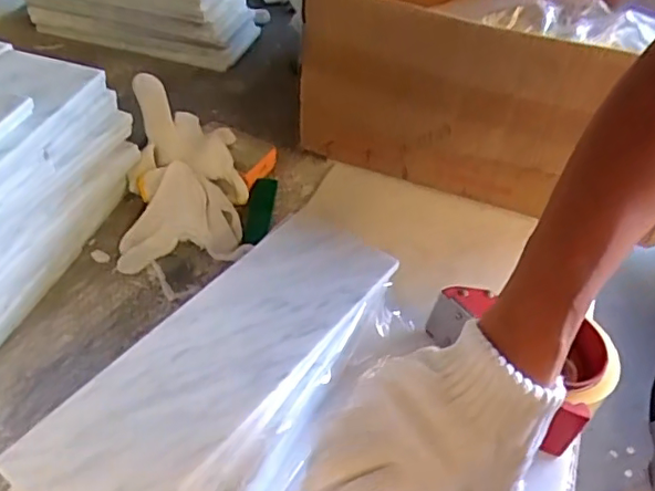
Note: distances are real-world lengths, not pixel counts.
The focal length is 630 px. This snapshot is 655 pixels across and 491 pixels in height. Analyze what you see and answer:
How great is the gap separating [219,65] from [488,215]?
44.0 cm

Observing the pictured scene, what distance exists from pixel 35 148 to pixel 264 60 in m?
0.43

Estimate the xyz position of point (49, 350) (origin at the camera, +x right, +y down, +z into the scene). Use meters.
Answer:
(-0.243, 0.091, 0.552)

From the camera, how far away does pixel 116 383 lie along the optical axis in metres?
0.43

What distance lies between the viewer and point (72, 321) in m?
0.57

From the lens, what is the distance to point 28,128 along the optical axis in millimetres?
527

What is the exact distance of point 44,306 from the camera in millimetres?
580

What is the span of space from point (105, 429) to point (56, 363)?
0.531 feet

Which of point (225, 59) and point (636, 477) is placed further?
point (636, 477)

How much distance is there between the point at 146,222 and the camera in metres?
0.63

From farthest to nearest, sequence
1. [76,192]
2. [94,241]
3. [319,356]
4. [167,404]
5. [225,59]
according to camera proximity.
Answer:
1. [225,59]
2. [94,241]
3. [76,192]
4. [319,356]
5. [167,404]

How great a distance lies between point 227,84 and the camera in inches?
32.26

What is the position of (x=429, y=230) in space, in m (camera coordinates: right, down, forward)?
(0.107, -0.016, 0.663)

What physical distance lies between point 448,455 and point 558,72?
346mm

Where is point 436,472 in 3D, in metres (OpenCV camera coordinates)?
(0.059, 0.124, 0.346)

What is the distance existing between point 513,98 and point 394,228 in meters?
0.18

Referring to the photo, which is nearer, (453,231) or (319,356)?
(319,356)

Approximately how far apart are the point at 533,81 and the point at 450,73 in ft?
0.24

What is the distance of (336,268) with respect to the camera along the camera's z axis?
0.52 meters

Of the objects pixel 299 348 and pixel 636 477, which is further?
pixel 636 477

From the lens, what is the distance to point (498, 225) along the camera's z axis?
671mm

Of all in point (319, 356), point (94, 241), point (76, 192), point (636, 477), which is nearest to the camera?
point (319, 356)

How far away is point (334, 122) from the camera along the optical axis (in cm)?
67.5
